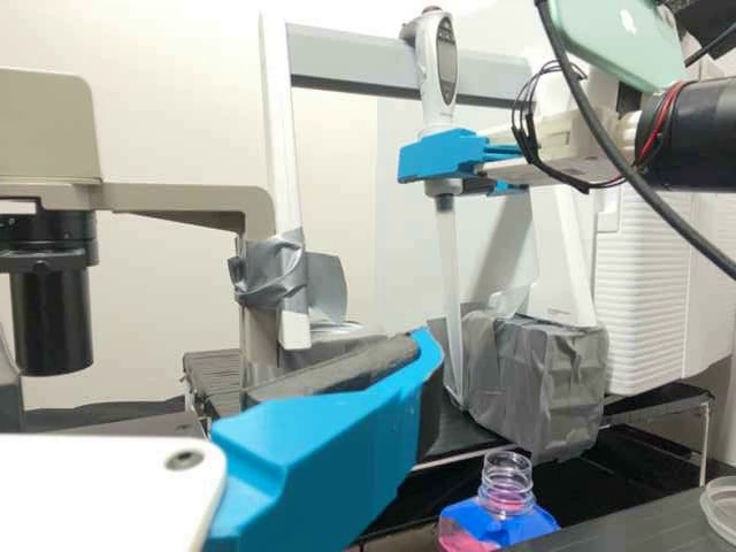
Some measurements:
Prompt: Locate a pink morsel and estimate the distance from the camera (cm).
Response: I can't tell, because I don't see any pink morsel.

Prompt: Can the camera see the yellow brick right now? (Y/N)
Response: N

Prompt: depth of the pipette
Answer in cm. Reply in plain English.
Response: The range from the camera to the pipette is 44.9 centimeters.

